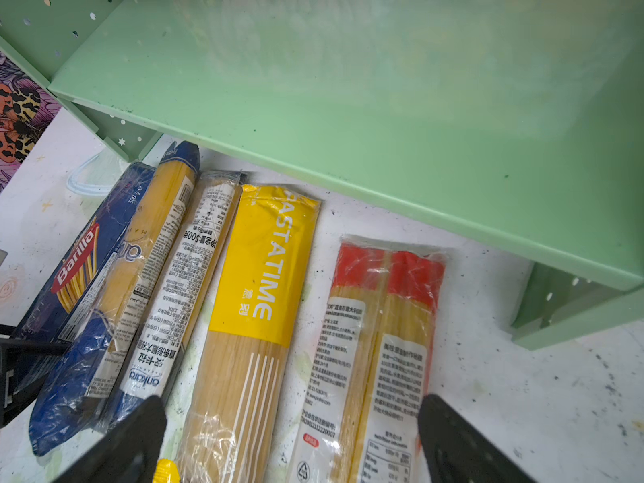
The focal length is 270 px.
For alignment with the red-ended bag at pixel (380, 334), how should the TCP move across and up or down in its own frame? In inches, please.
Right by 2.6 in, then down by 1.9 in.
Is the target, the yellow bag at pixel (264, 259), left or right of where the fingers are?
Left.
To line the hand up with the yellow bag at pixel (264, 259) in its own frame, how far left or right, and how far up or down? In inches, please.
Left by 0.9 in, then down by 1.1 in.
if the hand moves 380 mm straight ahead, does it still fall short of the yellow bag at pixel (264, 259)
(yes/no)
No.
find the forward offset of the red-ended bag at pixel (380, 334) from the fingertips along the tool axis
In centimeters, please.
Approx. 8.8 cm.
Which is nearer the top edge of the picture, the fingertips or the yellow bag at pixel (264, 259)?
The yellow bag at pixel (264, 259).
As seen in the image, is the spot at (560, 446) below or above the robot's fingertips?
Below.
